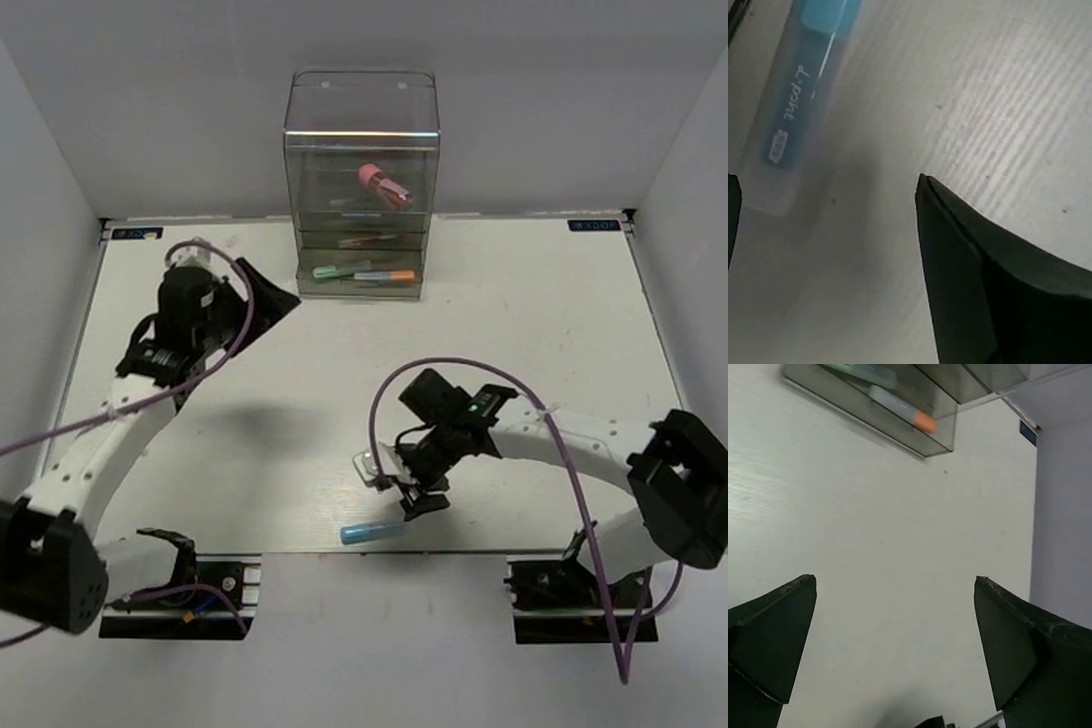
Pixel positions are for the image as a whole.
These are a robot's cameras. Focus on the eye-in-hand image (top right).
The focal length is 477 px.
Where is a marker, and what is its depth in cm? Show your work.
Position in the image: (817, 55)
Endpoints: (776, 52), (836, 72)
Span in the image = sqrt((836 - 776)^2 + (72 - 52)^2) = 63 px
True span: about 2.5 cm
Depth = focal length * true span / span in the image = 477 * 2.5 / 63 = 18.9 cm
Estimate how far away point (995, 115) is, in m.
0.190
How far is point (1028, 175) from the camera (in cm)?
19.2
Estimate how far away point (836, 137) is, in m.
0.194
